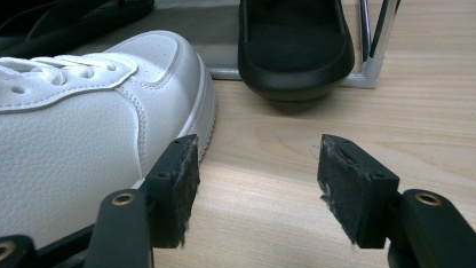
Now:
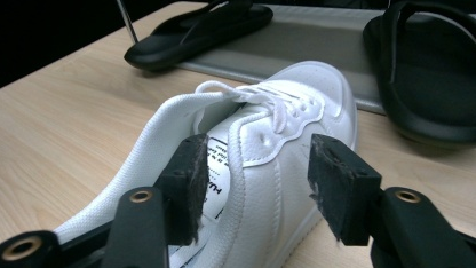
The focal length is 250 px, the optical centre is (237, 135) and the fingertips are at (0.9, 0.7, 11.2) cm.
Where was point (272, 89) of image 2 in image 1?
[62, 61]
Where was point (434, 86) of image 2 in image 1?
[289, 40]
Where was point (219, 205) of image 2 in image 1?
out of view
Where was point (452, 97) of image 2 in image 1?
[304, 47]
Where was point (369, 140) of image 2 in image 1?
[233, 110]
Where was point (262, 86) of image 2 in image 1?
[53, 60]
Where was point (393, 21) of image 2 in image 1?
out of view
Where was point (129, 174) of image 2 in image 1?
out of view
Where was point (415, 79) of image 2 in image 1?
[272, 36]
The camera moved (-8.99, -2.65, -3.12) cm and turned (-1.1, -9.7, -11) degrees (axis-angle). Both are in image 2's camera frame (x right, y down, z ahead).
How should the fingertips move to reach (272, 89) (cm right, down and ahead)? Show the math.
Match in image 1: (62, 61)
Lens distortion: small
With the camera's turn undone = (62, 61) rotated by (1.1, 9.7, 11) degrees = (133, 37)
Shift in x = 133 − 272 = -139 px
Pixels from centre = 133 − 237 = -104 px
Depth = (focal length × move right − pixels from centre × move ahead) ÷ shift = (250 × (-8.99) − (-104) × (-3.12)) ÷ (-139) = (-2247.5 − 324.48) ÷ (-139) = -2571.98 ÷ (-139) = 18.5 cm
Right of the camera = (x − centre x) × depth ÷ focal length = (272 − 237) × 18.5 ÷ 250 = 2.6 cm
Down from the camera = (y − centre y) × depth ÷ focal length = (89 − 135) × 18.5 ÷ 250 = -3.4 cm
Offset = (right, down, depth) − fingertips = (2.6, -3.4, 18.5) − (0.9, 0.7, 11.2) = (1.7, -4.1, 7.3) cm
Between the fingers? no
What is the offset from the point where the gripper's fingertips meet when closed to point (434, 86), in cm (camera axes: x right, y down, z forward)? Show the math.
Match in image 1: (289, 40)
Lens distortion: small
With the camera's turn undone = (289, 40) rotated by (1.1, 9.7, 11) degrees = (355, 45)
Shift in x = 355 − 434 = -79 px
Pixels from centre = 355 − 237 = 118 px
Depth = (focal length × move right − pixels from centre × move ahead) ÷ shift = (250 × (-8.99) − 118 × (-3.12)) ÷ (-79) = (-2247.5 − (-368.16)) ÷ (-79) = -1879.34 ÷ (-79) = 23.8 cm
Right of the camera ≈ 19.0 cm
Down from the camera ≈ -4.8 cm
Offset = (right, down, depth) − fingertips = (19.0, -4.8, 23.8) − (0.9, 0.7, 11.2) = (18.1, -5.5, 12.6) cm
Between the fingers? no
